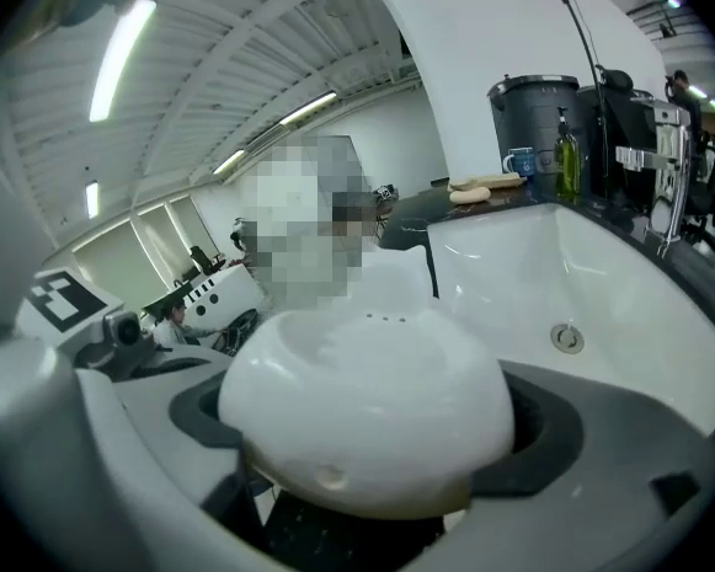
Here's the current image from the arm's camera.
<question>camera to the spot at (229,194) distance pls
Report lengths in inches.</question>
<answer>about 178.3 inches</answer>
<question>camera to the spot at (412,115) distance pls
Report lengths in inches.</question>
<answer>about 117.5 inches</answer>
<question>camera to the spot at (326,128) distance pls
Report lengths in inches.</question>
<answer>about 134.4 inches</answer>
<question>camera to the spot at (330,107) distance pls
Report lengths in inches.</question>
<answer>about 116.5 inches</answer>
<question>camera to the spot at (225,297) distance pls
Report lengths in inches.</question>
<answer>about 76.7 inches</answer>
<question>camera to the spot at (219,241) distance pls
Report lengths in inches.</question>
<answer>about 176.8 inches</answer>
